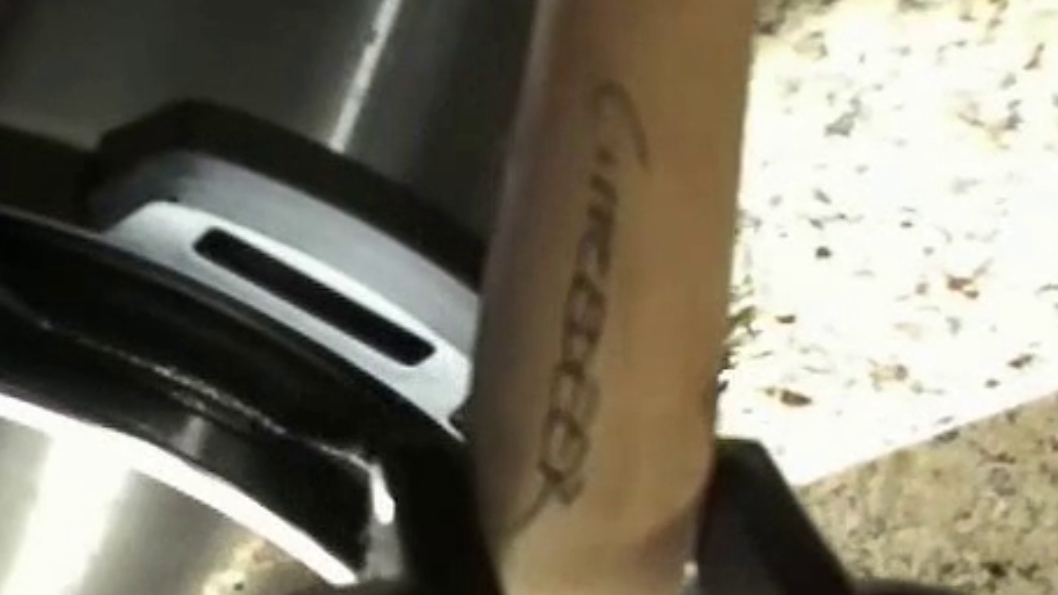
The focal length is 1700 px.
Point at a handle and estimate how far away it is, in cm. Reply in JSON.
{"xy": [615, 212], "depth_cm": 14.6}
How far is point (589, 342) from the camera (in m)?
0.146
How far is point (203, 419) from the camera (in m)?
0.279
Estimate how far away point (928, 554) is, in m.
0.549
